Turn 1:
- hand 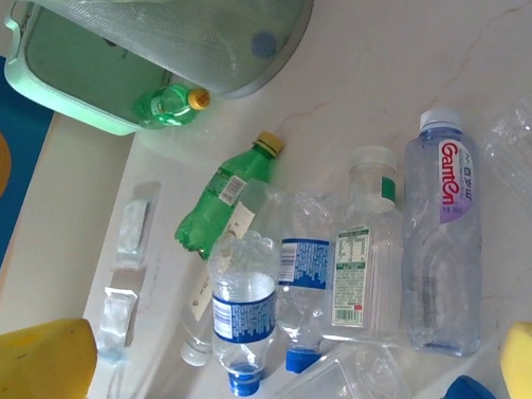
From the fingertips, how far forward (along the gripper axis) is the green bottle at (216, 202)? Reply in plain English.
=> Approximately 0.330 m.
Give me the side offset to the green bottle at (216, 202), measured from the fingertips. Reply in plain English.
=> From here, 0.088 m to the left.
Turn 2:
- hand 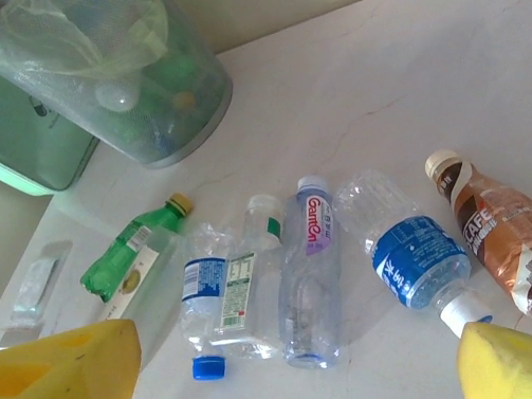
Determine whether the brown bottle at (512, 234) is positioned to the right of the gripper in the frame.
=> Yep
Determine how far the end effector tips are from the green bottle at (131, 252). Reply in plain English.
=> approx 0.448 m
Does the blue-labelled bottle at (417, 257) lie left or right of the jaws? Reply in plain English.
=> Right.
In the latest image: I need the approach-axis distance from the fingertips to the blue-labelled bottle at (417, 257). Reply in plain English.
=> It's 0.183 m.
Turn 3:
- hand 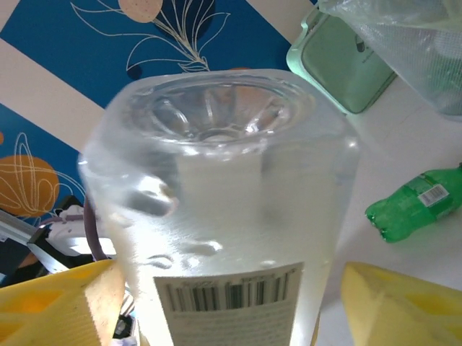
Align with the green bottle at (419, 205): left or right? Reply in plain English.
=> I'd say right.
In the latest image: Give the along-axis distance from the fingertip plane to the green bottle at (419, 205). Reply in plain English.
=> 0.243 m ahead.
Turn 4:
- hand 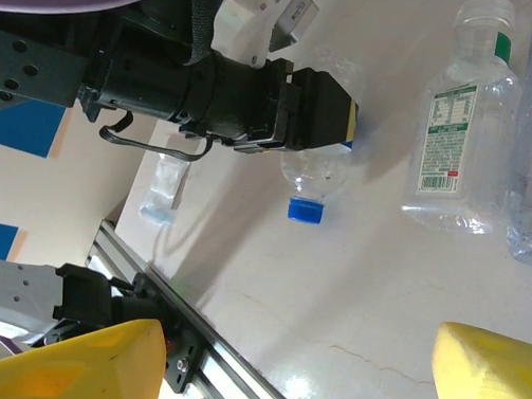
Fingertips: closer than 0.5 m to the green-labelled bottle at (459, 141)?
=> Yep
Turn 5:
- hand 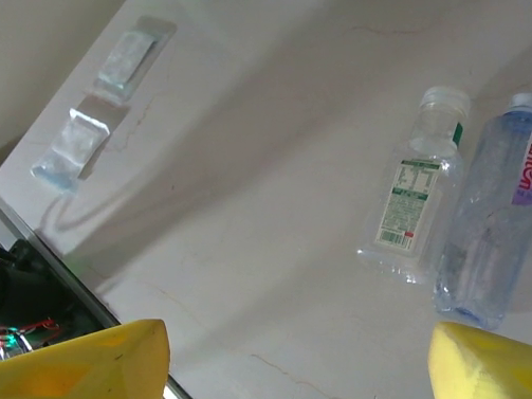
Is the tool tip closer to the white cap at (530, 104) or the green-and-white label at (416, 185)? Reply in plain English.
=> That's the green-and-white label.
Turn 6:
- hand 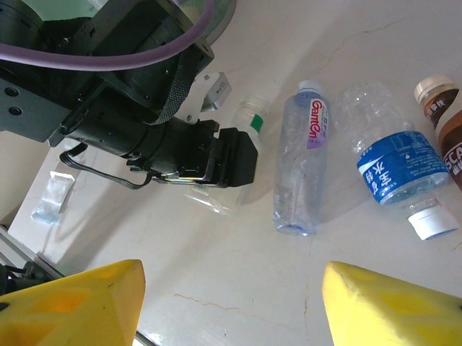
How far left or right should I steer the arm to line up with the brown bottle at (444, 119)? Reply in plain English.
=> Roughly 0.197 m to the right.
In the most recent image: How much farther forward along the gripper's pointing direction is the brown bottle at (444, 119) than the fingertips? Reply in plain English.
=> Something like 0.189 m.
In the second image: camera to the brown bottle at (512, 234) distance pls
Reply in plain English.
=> The depth is 0.282 m.
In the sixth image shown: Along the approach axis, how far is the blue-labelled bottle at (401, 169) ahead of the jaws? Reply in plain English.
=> 0.147 m along the approach axis.
